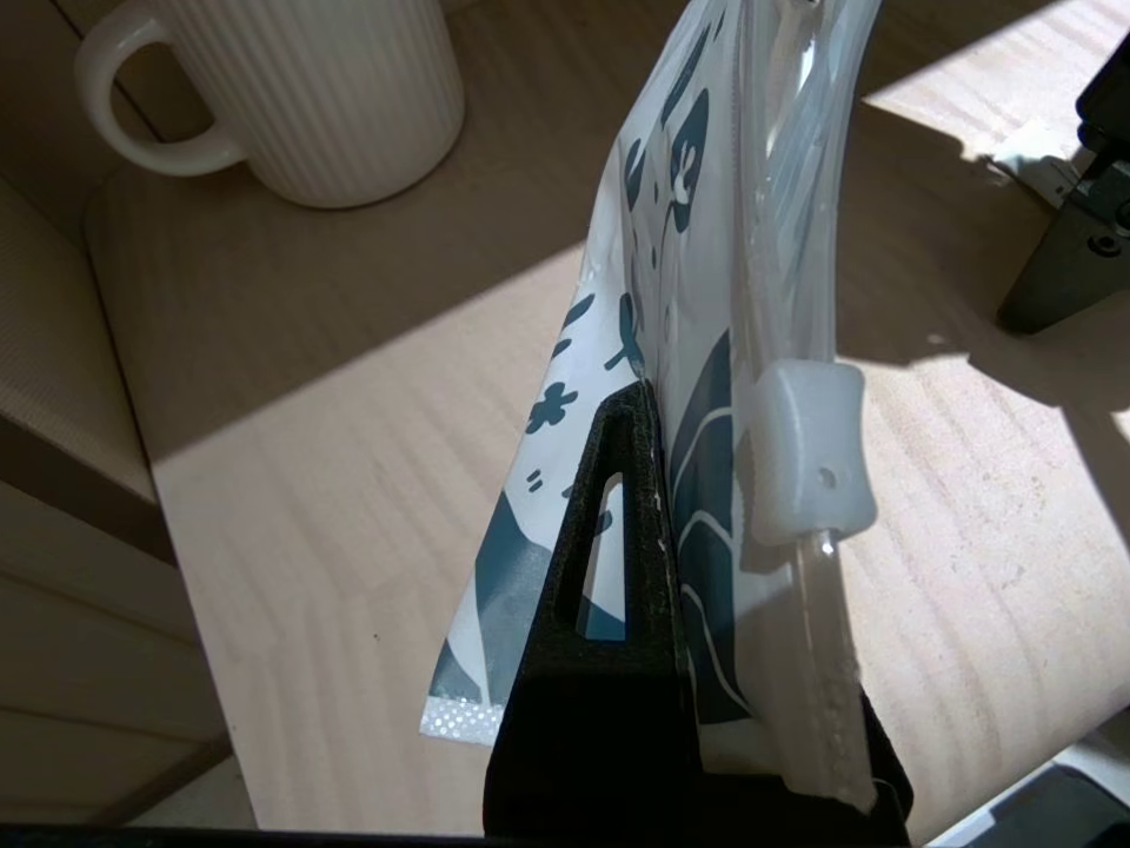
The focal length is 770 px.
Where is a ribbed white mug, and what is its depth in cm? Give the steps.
Location: (318, 94)
Opposite edges: (81, 104), (464, 104)
Span in the image = 464 - 81 = 383 px
Actual span ~ 12.6 cm
Distance from the camera = focal length * actual span / span in the image = 770 * 12.6 / 383 = 25.3 cm
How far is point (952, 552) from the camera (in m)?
0.215
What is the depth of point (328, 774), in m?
0.211
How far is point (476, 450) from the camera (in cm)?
24.5
